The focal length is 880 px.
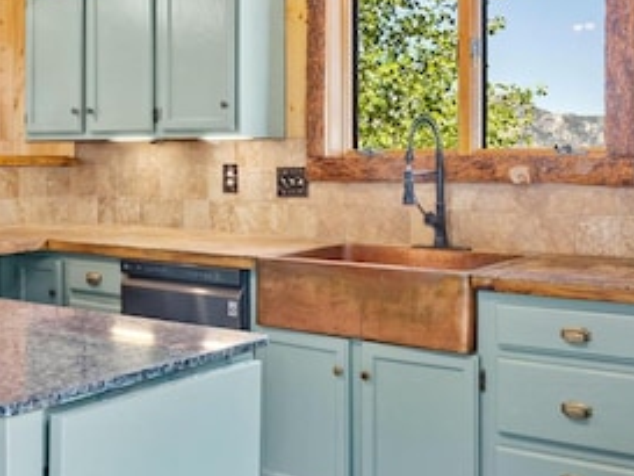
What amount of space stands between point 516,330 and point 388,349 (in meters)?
0.44

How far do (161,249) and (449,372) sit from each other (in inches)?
49.0

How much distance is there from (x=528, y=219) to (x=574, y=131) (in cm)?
37

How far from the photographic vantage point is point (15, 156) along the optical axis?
4422mm

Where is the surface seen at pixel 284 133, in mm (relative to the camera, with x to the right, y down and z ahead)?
(-136, -454, 3787)

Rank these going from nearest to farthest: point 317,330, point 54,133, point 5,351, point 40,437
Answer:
point 40,437, point 5,351, point 317,330, point 54,133

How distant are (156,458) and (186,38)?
2527mm

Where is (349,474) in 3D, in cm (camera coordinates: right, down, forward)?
(11, 79, 299)

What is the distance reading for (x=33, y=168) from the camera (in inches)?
180

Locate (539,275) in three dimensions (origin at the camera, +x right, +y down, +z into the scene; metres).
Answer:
(0.67, 0.11, 2.61)

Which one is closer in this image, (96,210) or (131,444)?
(131,444)

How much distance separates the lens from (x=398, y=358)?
283 cm

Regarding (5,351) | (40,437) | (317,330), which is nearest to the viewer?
(40,437)

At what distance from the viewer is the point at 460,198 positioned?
3348 mm

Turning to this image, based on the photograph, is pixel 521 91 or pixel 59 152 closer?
pixel 521 91

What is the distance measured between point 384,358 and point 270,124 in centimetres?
131

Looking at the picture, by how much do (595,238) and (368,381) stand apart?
3.12ft

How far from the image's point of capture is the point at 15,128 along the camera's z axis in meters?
4.82

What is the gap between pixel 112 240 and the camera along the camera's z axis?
11.9 feet

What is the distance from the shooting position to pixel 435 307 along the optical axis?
2.72 metres

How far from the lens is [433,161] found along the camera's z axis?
339cm

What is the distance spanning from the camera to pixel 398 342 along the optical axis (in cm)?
282

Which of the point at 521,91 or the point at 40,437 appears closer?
the point at 40,437
